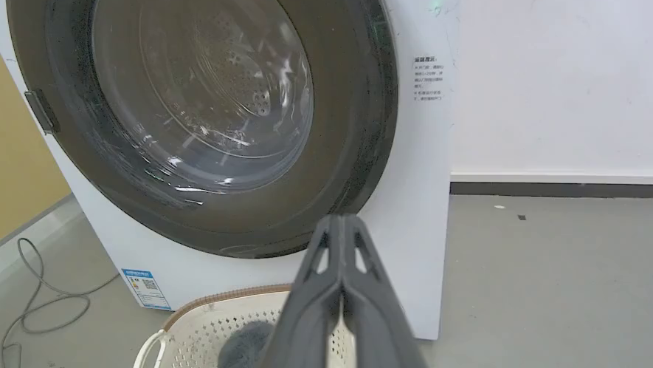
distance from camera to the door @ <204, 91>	52 centimetres
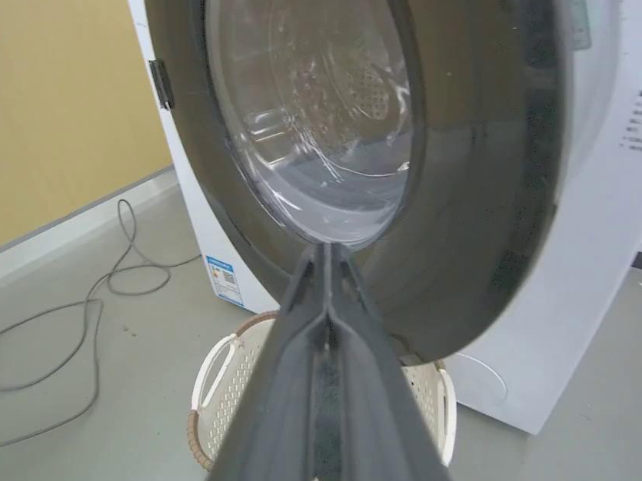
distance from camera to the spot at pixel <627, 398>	59 centimetres
